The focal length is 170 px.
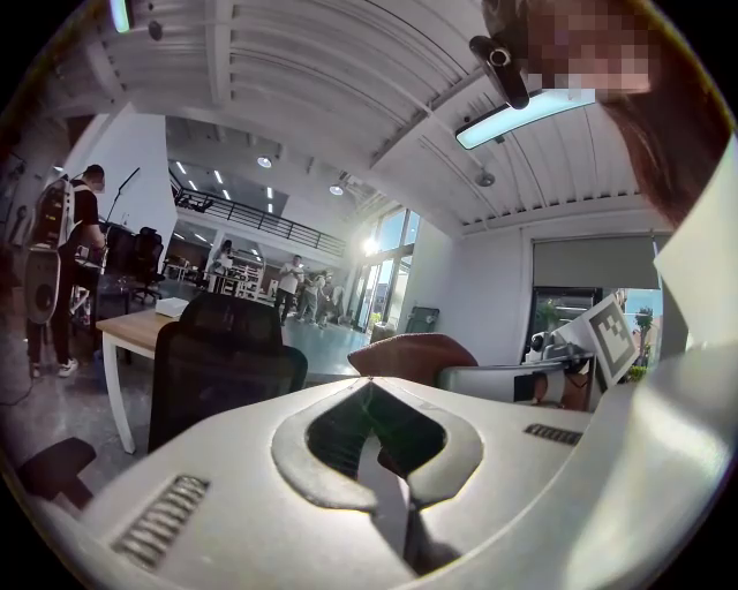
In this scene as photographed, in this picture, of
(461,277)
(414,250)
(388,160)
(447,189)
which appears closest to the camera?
(388,160)

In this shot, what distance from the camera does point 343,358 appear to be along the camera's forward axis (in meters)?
2.662

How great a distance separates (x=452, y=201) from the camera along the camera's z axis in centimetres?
235.2

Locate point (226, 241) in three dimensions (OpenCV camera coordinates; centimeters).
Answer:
(-346.7, -131.5, 331.6)

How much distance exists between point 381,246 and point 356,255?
6.161ft

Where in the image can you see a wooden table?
[133,330]

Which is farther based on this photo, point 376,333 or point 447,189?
point 376,333

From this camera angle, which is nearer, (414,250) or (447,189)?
(447,189)

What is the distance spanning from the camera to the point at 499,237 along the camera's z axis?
2.401m

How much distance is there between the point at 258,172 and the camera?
18.116 feet

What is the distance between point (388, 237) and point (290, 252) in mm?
4185

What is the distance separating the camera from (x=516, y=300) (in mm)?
2057

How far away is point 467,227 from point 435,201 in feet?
2.998

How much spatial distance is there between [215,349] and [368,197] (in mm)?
7458

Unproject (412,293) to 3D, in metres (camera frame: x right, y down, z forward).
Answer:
(0.905, -0.072, 3.872)

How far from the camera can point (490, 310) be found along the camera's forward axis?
91.86 inches

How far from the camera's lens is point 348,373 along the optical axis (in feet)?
6.679

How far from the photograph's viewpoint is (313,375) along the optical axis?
5.877 feet
